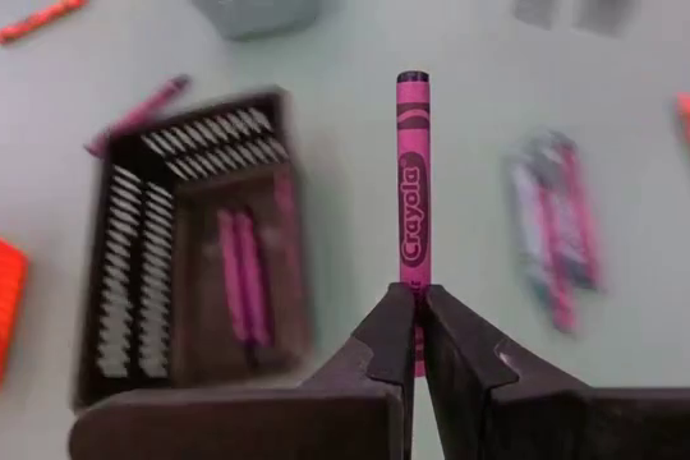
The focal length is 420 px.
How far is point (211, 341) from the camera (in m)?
0.237
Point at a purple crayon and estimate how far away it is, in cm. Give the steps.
Location: (410, 192)
Endpoints: (413, 70), (413, 289)
Apparent size = 289 − 70 = 219 px
Real size ≈ 5.1 cm
Depth = focal length × real size / apparent size = 420 × 5.1 / 219 = 9.8 cm
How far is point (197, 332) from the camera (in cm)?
24.0
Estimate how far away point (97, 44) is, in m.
0.347
